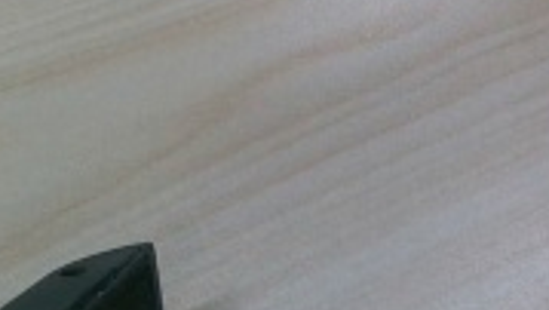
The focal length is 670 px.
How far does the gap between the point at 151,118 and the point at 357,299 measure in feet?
0.172

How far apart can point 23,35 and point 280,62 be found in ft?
0.171

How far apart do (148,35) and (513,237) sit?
8.2 cm

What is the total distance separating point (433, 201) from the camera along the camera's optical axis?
4.35 inches

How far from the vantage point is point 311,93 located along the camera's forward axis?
0.417 feet

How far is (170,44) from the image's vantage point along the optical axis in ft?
0.458

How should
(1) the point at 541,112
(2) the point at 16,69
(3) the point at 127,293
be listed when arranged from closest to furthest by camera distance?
(3) the point at 127,293
(1) the point at 541,112
(2) the point at 16,69

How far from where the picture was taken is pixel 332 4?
5.41 inches

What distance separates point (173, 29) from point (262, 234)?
1.96 inches

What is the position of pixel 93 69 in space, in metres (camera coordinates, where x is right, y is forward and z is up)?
(-0.033, 0.140, 0.016)

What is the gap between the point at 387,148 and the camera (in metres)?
0.117

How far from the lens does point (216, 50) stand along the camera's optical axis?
13.7 cm

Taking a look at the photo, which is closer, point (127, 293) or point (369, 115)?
point (127, 293)

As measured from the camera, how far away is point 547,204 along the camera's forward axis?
0.105 meters

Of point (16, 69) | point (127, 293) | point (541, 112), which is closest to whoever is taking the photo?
point (127, 293)

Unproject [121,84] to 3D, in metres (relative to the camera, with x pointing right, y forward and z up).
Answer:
(-0.028, 0.137, 0.013)

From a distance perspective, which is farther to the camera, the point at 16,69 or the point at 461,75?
the point at 16,69

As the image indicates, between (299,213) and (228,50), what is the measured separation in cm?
3.9

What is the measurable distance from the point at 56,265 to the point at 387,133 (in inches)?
2.35

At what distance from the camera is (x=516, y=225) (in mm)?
105

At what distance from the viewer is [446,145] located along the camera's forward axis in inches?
4.54

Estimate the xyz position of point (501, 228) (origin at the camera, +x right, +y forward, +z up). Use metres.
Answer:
(0.037, 0.105, -0.012)
